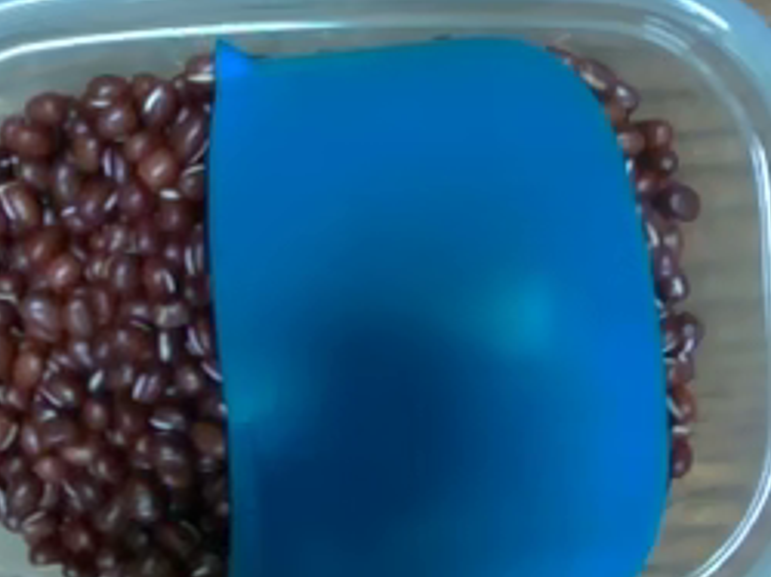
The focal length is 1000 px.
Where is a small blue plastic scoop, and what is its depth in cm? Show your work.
Pixel: (433, 294)
Endpoints: (230, 459), (665, 476)
Size in the image = sqrt((665 - 230)^2 + (476 - 459)^2) = 435 px
Real size ≈ 4.9 cm
Distance = focal length * real size / size in the image = 1000 * 4.9 / 435 = 11.3 cm
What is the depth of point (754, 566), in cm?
16.0
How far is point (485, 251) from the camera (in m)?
0.11
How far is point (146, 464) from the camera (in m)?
0.17
